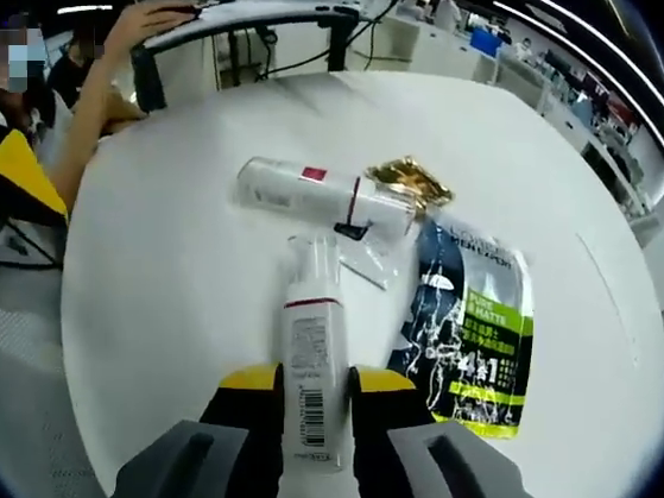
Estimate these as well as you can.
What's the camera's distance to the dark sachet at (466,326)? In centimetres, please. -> It's about 15 centimetres away.
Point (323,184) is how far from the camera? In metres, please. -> It's 0.16 metres away.
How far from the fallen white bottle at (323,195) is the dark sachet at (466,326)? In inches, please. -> Around 5 inches.
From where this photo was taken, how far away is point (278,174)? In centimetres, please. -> I'd say 17 centimetres.
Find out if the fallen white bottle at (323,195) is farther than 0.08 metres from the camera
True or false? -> True
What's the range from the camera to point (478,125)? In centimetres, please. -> Around 33 centimetres.
